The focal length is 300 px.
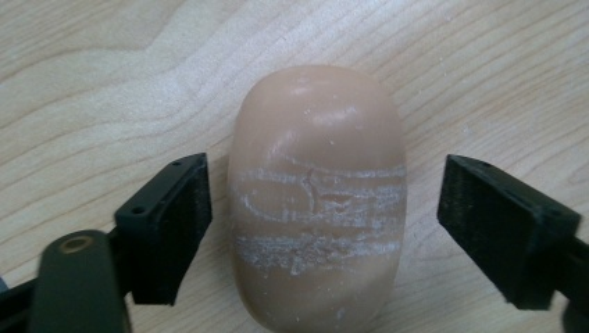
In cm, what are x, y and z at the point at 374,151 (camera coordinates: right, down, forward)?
(2.0, -0.4, 7.6)

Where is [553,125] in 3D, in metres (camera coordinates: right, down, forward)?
(0.097, -0.015, 0.112)

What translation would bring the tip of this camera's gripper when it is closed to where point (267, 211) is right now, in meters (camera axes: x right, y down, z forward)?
(-0.017, 0.004, -0.033)

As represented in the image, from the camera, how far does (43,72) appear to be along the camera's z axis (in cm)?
10.4

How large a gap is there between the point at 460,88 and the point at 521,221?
2.45 inches

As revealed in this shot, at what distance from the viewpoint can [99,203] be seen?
112 millimetres

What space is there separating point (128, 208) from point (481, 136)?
4.64 inches

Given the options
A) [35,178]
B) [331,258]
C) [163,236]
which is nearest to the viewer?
[163,236]

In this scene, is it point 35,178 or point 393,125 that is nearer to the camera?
point 393,125

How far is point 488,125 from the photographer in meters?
0.11

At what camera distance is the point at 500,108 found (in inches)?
4.37

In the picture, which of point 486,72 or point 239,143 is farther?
point 486,72

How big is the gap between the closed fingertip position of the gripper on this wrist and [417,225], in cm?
4.1

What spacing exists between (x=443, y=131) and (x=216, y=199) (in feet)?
0.29

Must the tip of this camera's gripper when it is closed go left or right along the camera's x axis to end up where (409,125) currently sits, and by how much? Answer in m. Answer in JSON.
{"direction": "right", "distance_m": 0.033}

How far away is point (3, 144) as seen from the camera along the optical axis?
10.7cm

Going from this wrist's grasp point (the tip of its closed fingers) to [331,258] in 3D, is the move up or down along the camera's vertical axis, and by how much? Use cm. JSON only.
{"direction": "down", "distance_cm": 2.0}

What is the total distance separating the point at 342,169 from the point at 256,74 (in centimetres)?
5.3

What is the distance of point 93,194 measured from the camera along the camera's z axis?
4.38 inches

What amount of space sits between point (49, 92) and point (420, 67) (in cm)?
13.2

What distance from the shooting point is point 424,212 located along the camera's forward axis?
116mm

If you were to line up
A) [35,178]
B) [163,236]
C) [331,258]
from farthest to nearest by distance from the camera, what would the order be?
[35,178] → [331,258] → [163,236]

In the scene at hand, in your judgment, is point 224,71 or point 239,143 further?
point 224,71

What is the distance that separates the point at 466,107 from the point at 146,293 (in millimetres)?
117

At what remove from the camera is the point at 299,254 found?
89mm

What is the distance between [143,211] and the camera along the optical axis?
0.06m

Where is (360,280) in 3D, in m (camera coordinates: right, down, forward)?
(0.020, 0.035, 0.092)
